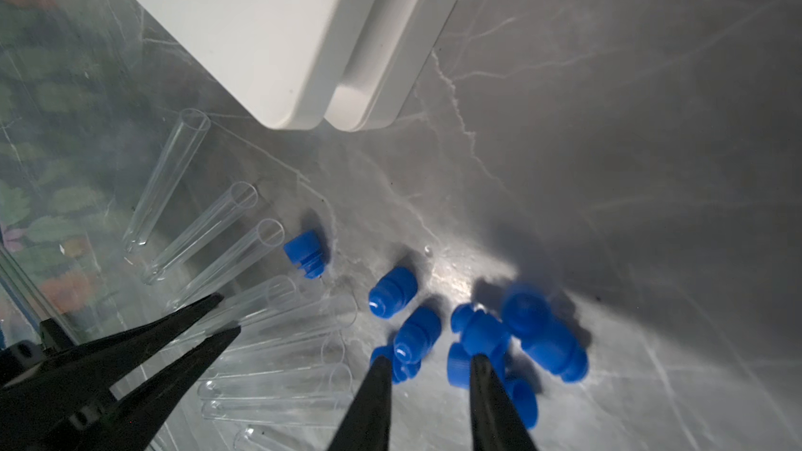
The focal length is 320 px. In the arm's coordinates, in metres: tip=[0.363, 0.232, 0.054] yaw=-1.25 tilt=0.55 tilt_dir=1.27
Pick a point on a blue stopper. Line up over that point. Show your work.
Blue stopper: at (395, 290)
Spot straight below the gripper: (463, 316)
Offset right in the image ~ -0.027 m
Offset up in the image ~ 0.007 m
Image right, in the arm's axes = (cos(yaw), sin(yaw)) = (cos(-1.25), sin(-1.25)) = (0.315, -0.949)
Image up, in the arm's axes = (-sin(yaw), cos(yaw)) = (0.949, 0.315)
Move = offset right * image right + offset up * image up = -0.027 * (0.315, -0.949) + 0.007 * (0.949, 0.315) = (-0.002, 0.028) m
New position = tip + move = (0.363, 0.232) + (-0.002, 0.028) = (0.361, 0.260) m
Length of the move = sqrt((-0.002)**2 + 0.028**2) = 0.028 m
Lined up before moving (within 0.02 m)? 0.028 >= 0.02, so no
